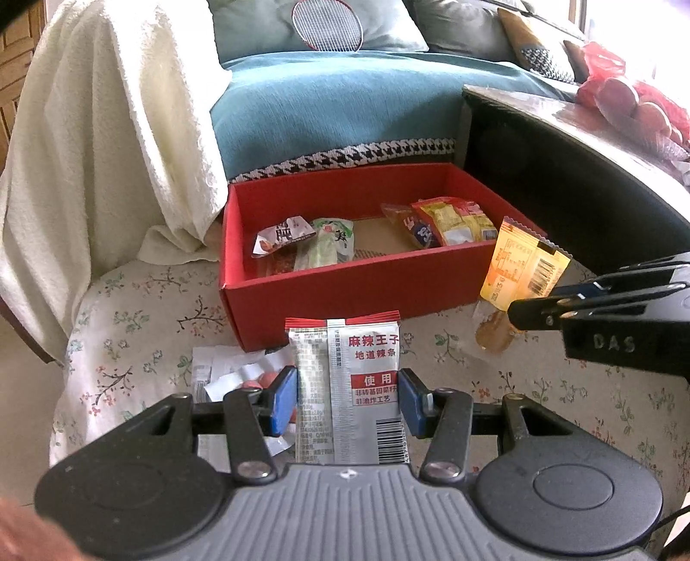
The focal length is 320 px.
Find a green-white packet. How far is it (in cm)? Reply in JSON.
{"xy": [331, 246], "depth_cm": 31.4}
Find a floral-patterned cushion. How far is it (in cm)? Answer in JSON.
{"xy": [142, 320], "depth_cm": 26.9}
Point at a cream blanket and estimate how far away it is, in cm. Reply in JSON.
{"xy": [113, 174], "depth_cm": 25.2}
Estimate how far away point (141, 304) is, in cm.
28.4
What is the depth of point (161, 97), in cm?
22.0
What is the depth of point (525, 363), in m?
0.240
